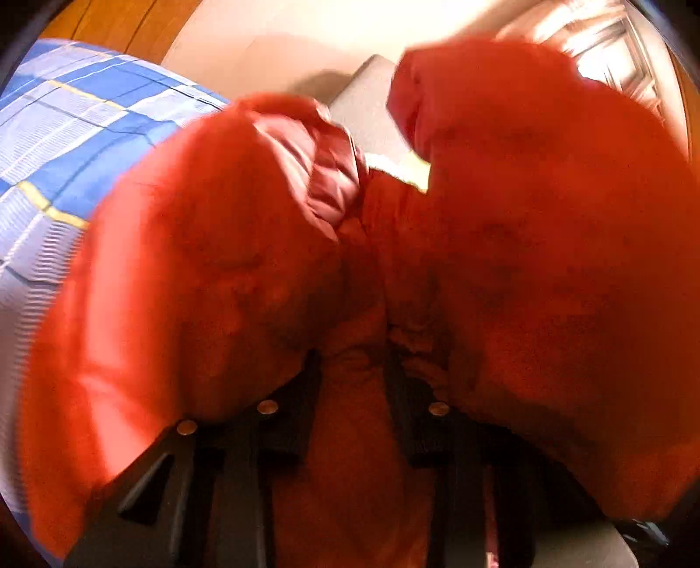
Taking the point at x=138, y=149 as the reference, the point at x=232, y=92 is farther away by 31.9 inches.
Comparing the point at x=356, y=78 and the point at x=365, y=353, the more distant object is the point at x=356, y=78.
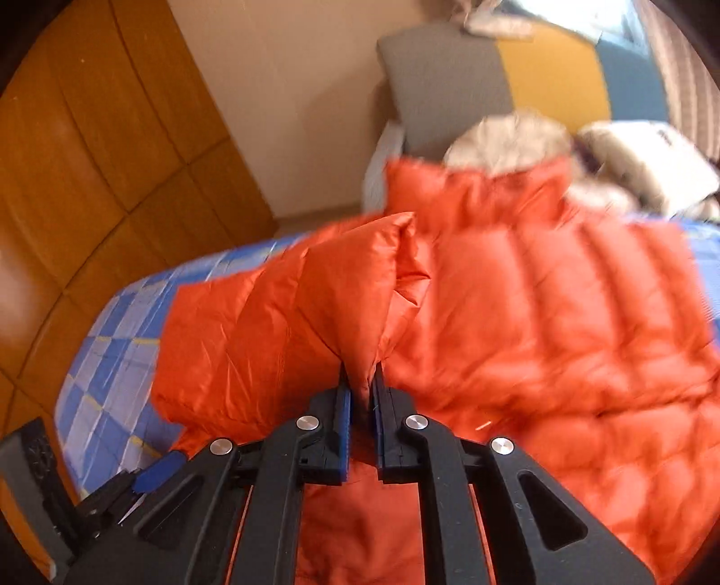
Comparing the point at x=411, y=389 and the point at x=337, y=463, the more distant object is the point at x=411, y=389.
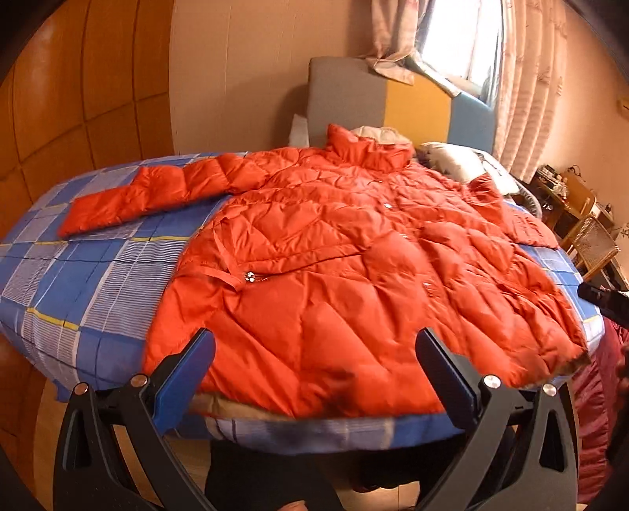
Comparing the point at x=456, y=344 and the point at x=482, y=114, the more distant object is the point at x=482, y=114.
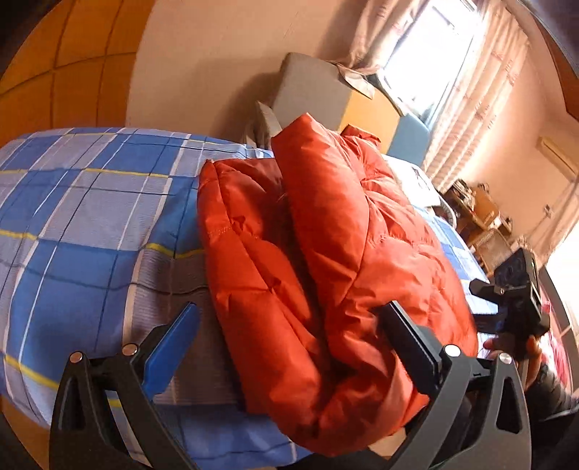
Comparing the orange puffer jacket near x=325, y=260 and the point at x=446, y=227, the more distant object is the point at x=446, y=227.
